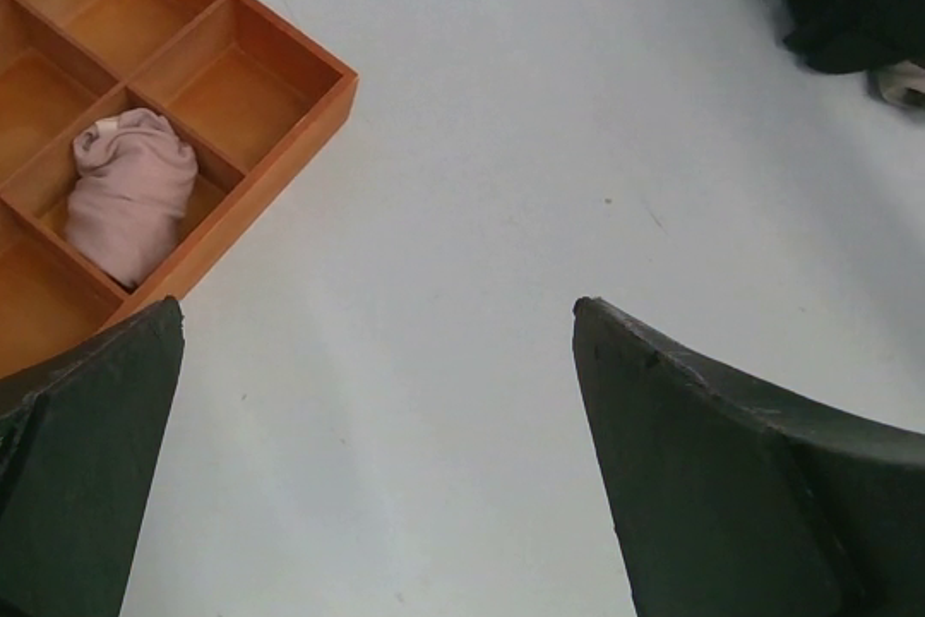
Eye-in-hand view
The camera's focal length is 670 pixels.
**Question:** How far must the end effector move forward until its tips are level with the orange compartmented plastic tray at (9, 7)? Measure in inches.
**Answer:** 9.7 in

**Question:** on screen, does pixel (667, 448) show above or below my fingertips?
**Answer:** below

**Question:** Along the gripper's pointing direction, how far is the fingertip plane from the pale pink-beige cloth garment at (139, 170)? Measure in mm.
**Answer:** 159 mm

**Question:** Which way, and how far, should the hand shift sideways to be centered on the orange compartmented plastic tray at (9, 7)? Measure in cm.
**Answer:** left: 20.1 cm

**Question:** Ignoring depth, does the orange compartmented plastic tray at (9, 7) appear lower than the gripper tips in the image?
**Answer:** no

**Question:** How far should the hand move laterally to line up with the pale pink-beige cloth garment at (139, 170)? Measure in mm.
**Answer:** left: 120 mm

